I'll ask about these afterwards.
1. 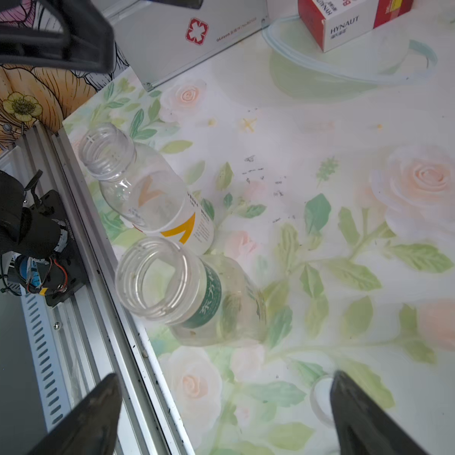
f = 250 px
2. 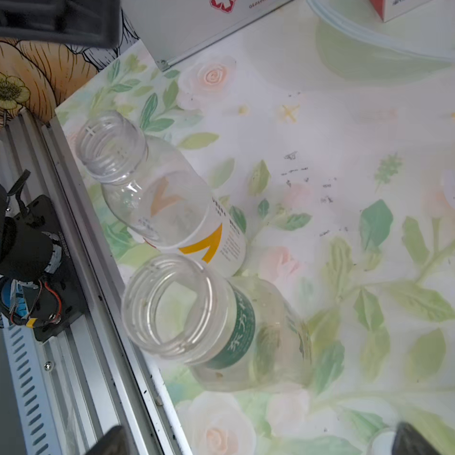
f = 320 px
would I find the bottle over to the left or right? left
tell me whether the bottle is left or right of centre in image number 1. left
